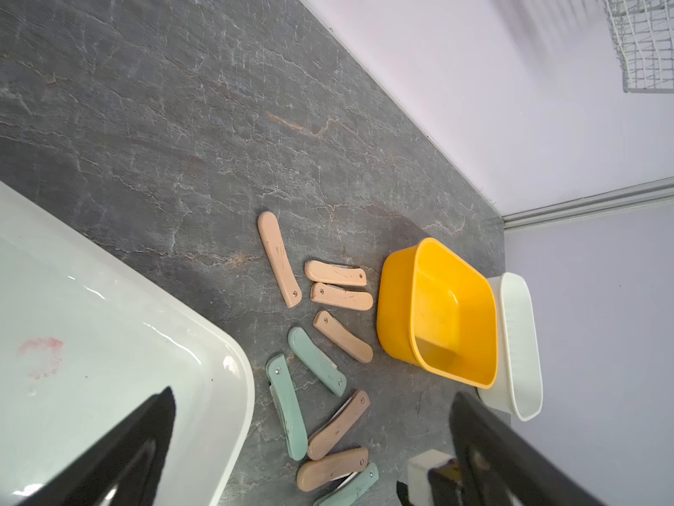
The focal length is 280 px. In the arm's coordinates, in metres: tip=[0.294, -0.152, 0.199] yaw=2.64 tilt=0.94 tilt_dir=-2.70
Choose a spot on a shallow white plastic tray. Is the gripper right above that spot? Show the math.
Shallow white plastic tray: at (70, 284)
Going straight down, the gripper lands at: (163, 359)
Offset right in the picture ~ -0.067 m
Offset up in the picture ~ 0.052 m
Picture right, in the arm's axes = (cos(yaw), sin(yaw)) = (cos(2.64), sin(2.64)) = (-0.877, 0.481)
Picture up, in the arm's axes = (-sin(yaw), cos(yaw)) = (-0.481, -0.877)
Move = offset right * picture right + offset up * picture up = -0.067 * (-0.877, 0.481) + 0.052 * (-0.481, -0.877) = (0.034, -0.078) m
Target = tip + move = (0.294, -0.152) + (0.034, -0.078) = (0.328, -0.230) m
Length of the move = sqrt(0.034**2 + (-0.078)**2) = 0.085 m
Lined up (within 0.02 m)? 0.085 >= 0.02, so no
